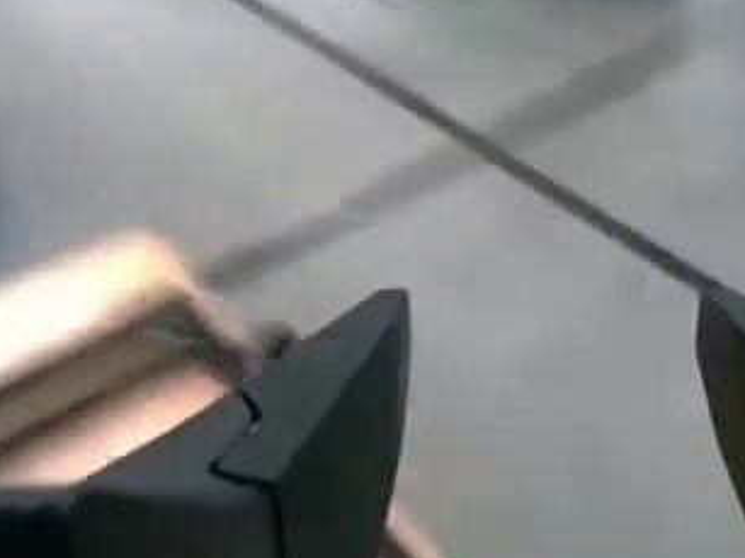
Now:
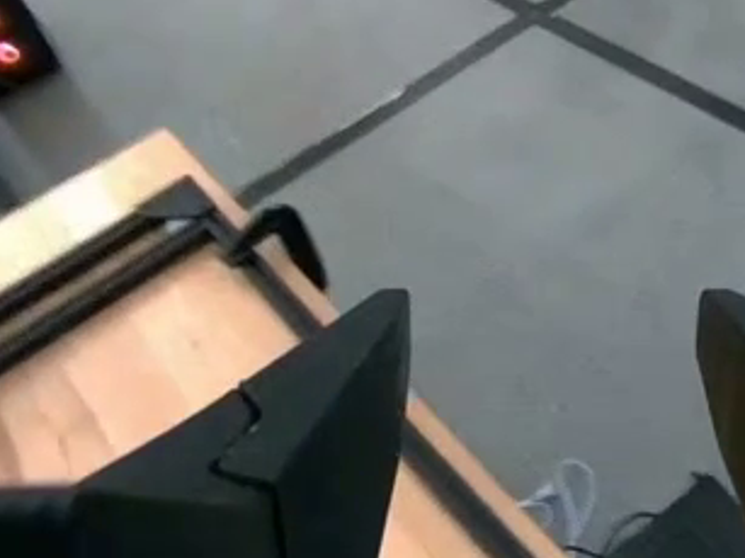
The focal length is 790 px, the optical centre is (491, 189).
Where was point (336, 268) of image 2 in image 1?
hidden
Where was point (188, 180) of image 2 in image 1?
[172, 288]
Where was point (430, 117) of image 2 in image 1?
[368, 236]
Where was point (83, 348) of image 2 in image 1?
[40, 473]
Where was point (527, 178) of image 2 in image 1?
[465, 307]
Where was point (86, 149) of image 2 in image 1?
out of view
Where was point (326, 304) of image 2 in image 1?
hidden
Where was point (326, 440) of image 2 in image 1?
on the gripper
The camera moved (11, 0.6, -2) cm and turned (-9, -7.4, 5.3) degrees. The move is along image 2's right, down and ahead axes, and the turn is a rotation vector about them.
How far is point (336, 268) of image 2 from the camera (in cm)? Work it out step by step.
Same point in image 1: hidden, so can't triangulate
Depth ≈ 181.2 cm
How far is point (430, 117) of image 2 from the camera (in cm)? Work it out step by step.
Same point in image 1: (368, 236)
Lens distortion: small
Without the rotation = (368, 236) rotated by (9, 7.4, -5.3) degrees = (470, 118)
Parallax in x = 470 - 430 = 40 px
Pixels from centre = 470 - 491 = -21 px
Depth = (focal length × move right - pixels from centre × move ahead) / parallax = (790 × 11 - (-21) × (-2)) / 40 = (8690 - 42) / 40 = 8648 / 40 = 216.2 cm
